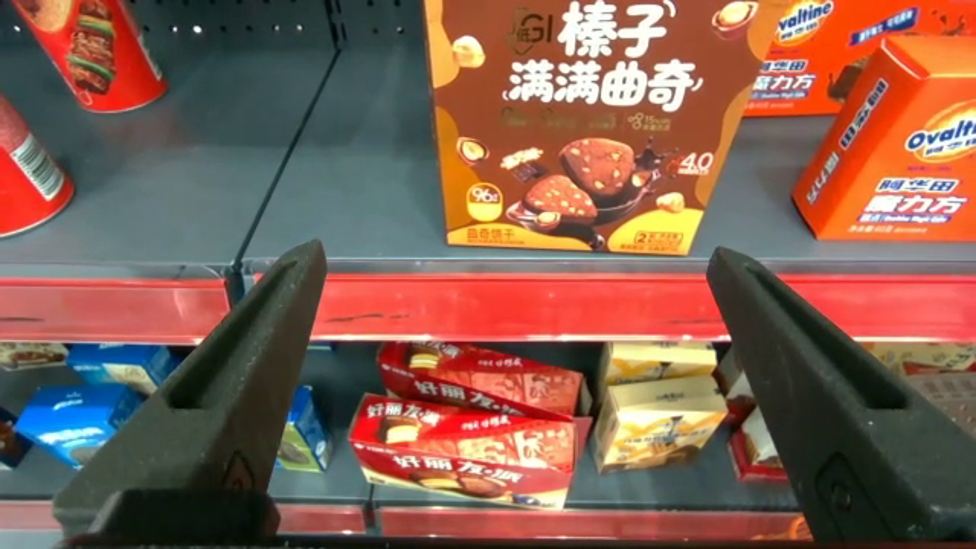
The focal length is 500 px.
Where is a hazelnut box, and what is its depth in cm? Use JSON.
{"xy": [590, 89], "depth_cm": 20.6}
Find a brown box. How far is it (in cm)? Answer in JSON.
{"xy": [662, 417], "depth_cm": 52.3}
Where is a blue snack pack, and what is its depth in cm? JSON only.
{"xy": [72, 417], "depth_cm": 52.9}
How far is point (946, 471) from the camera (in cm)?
6.5
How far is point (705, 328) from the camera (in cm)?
28.5
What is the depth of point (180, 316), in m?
0.30
